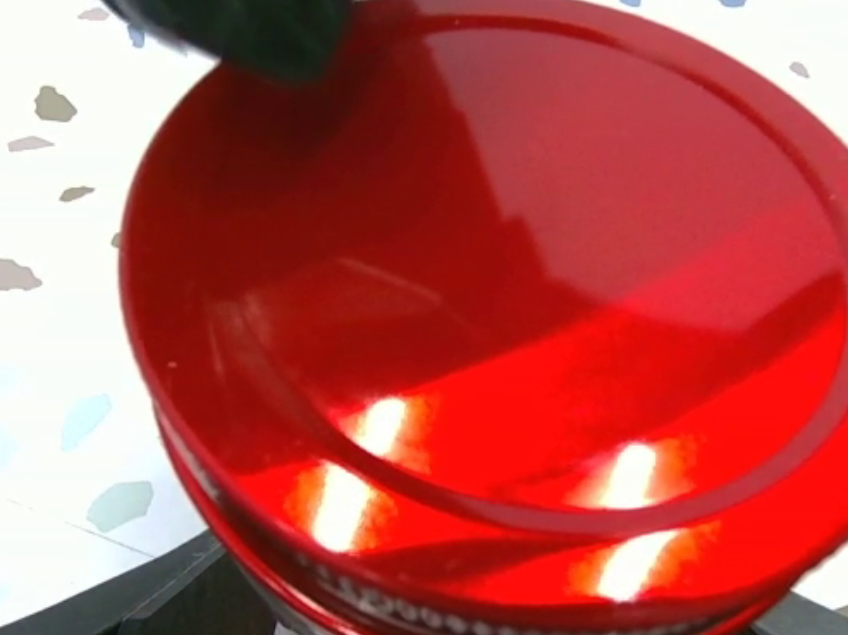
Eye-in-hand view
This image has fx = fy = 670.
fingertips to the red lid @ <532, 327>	99 millimetres
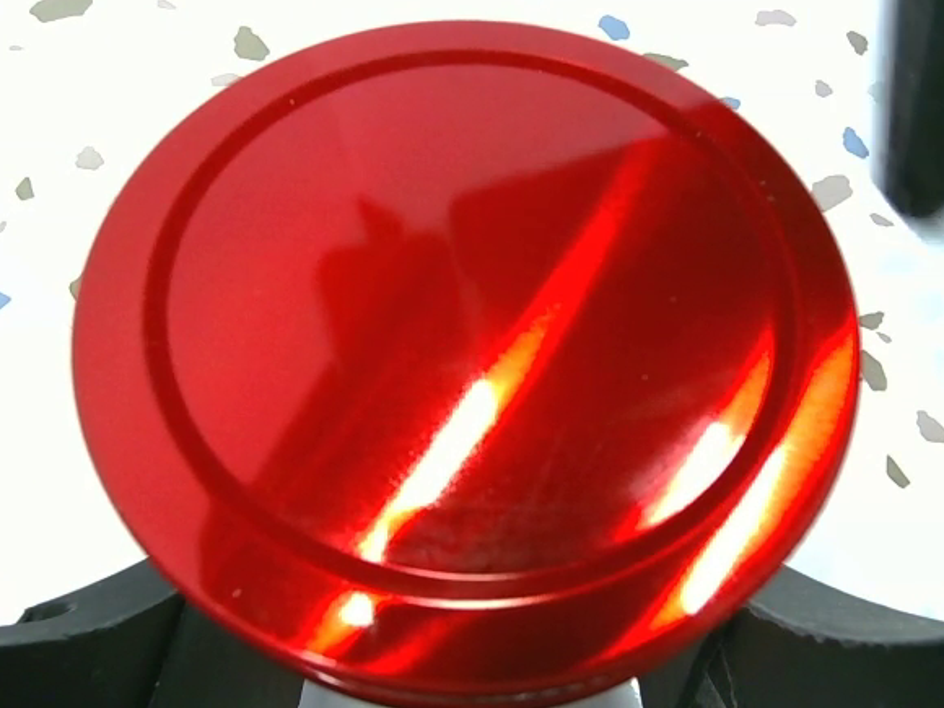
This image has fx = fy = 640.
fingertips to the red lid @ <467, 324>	102 millimetres
